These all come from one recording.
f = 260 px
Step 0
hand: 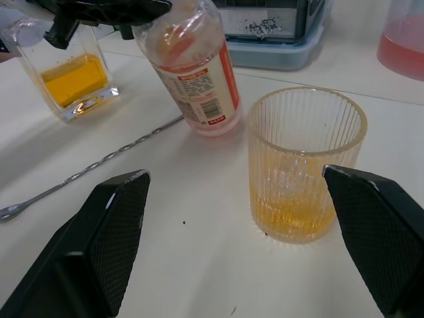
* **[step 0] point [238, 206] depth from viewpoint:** 225 mm
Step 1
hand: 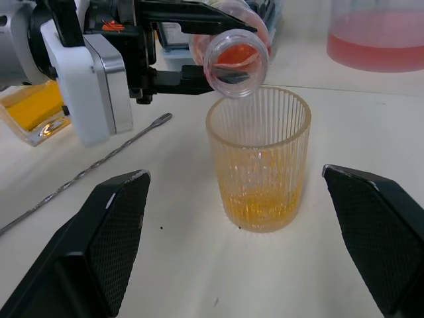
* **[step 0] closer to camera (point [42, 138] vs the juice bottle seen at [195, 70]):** The juice bottle seen at [195, 70]
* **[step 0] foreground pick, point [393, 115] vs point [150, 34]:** Point [150, 34]
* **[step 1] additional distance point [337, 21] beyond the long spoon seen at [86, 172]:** 67 mm
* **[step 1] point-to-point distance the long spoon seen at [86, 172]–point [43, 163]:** 69 mm
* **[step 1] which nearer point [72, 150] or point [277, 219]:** Point [277, 219]
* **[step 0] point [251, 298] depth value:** 172 mm
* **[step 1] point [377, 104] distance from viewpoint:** 300 mm
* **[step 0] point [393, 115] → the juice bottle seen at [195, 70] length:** 231 mm
